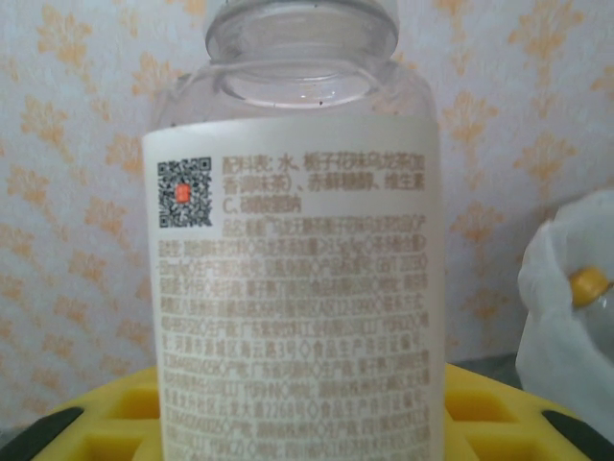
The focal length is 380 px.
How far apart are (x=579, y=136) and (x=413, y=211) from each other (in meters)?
0.41

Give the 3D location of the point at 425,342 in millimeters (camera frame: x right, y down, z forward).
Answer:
(17, 17, 55)

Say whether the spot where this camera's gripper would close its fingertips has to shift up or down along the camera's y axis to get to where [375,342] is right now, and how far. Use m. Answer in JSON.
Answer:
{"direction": "up", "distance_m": 0.019}

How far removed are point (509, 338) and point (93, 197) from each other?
1.875 feet

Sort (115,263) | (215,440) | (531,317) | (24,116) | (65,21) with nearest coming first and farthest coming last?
1. (215,440)
2. (531,317)
3. (65,21)
4. (24,116)
5. (115,263)

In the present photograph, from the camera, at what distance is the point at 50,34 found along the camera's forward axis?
1.184 feet

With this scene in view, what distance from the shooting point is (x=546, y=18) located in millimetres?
322

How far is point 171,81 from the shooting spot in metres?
0.38

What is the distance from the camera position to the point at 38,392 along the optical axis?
0.66m

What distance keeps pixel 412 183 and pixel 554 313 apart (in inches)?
8.83

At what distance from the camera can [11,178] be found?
1.458 ft

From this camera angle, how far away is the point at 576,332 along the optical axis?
8.39 inches

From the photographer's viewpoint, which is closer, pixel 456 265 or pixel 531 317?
pixel 531 317

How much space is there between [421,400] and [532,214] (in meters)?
0.43

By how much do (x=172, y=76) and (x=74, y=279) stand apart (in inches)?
12.94

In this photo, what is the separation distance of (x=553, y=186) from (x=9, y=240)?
66.9cm

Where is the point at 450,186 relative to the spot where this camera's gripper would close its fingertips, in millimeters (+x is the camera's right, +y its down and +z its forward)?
(152, -79, 315)

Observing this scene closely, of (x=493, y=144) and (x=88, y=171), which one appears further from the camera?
(x=88, y=171)

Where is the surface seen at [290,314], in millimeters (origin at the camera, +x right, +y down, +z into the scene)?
(-3, 12, 51)

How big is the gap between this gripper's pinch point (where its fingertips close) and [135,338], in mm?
560

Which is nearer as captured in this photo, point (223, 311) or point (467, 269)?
point (223, 311)

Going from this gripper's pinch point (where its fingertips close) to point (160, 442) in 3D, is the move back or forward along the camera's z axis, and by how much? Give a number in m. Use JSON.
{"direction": "back", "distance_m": 0.038}

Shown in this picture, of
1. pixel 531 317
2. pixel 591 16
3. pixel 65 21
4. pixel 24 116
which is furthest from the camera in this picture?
pixel 24 116

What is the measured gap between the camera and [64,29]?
358 mm

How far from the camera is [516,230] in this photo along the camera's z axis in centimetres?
42.9

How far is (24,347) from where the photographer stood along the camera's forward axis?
0.60 m

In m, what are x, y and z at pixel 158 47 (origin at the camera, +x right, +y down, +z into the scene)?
(-0.147, -0.174, 0.360)
